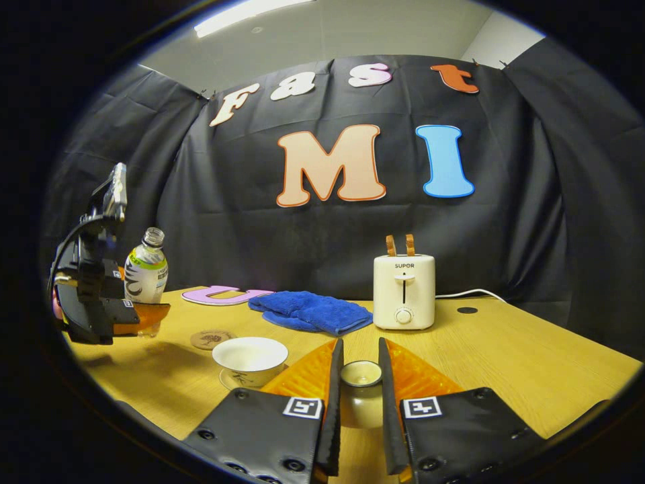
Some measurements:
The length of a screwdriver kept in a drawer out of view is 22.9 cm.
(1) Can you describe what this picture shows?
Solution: A fisheye view shows a robot gripper around a cup on a wooden table, with a bowl, a cloth, a toaster, a bottle and another robotic device in front of a black curtain with colorful letters.
(2) How far is the cup located at (250, 359) from me, looking through this camera?
Solution: 22.7 centimetres.
(3) In this picture, how far from the camera is the surface at (300, 142)?
Solution: 76.1 centimetres.
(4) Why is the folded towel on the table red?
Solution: The towel on the table is not red; it is blue.
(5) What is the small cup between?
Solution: The two gripper fingers
(6) Work out how far the cup located at (250, 359) is from the surface at (300, 142).
Solution: 80.3 centimetres.
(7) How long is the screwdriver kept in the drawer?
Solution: 22.9 cm
